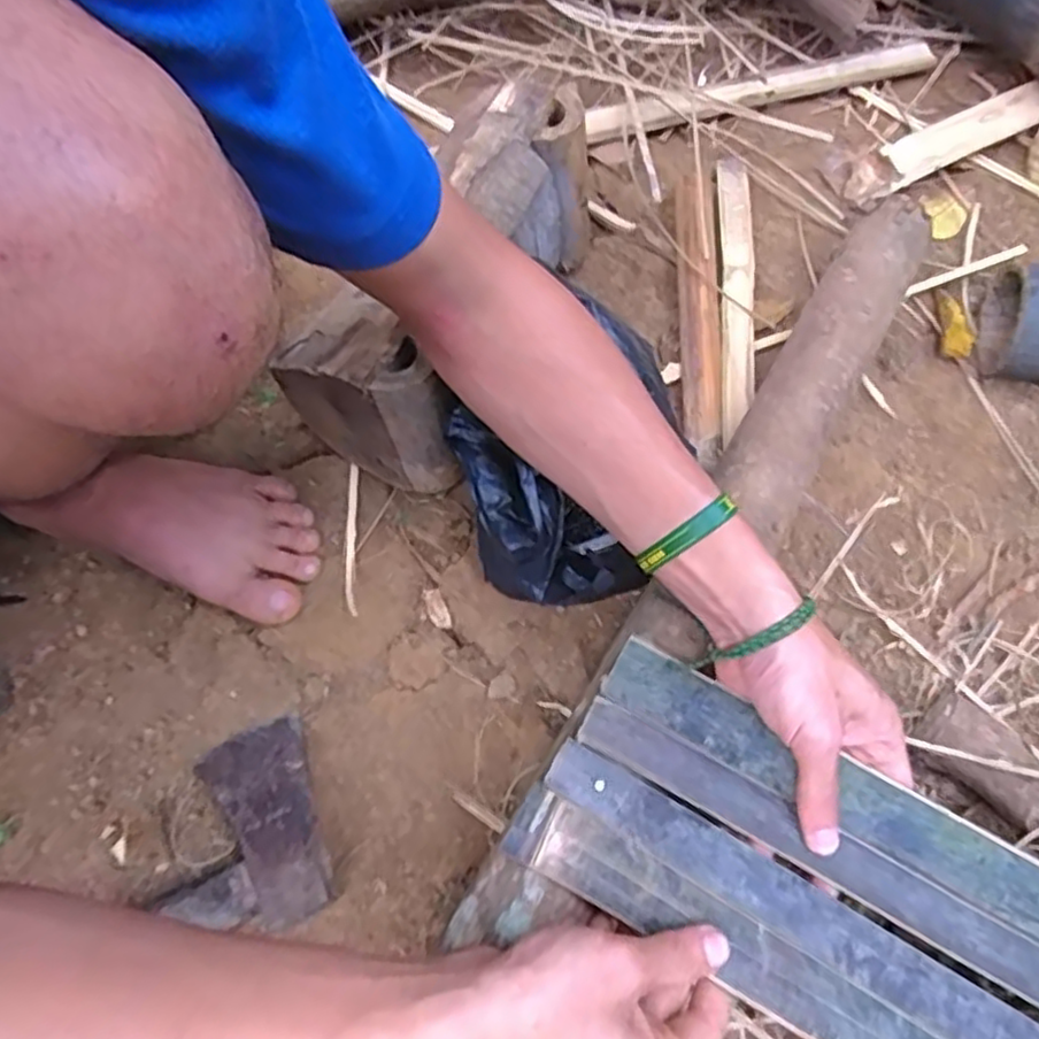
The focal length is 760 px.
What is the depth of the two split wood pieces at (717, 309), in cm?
63.8
